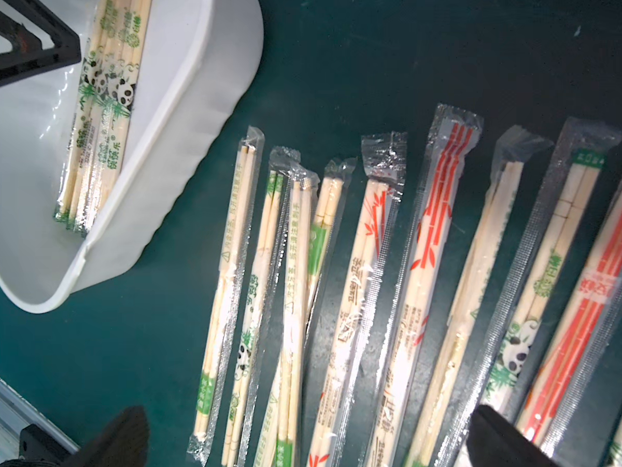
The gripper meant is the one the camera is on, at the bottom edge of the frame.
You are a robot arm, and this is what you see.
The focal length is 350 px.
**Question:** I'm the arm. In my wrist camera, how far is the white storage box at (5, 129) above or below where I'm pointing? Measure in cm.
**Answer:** 3.8 centimeters up

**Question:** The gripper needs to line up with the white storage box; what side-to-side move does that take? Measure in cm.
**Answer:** 22.2 centimeters to the left

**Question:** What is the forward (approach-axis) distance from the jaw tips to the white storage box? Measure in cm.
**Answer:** About 20.2 centimeters

